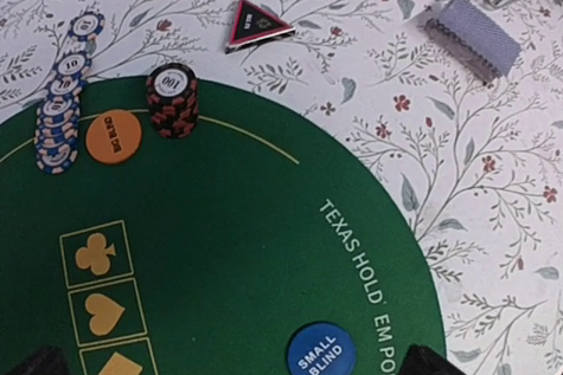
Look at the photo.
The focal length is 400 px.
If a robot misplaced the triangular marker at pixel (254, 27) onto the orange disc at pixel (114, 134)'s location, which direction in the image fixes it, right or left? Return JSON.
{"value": "right"}

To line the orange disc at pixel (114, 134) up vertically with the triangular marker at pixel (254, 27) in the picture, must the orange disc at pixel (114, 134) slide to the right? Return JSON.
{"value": "yes"}

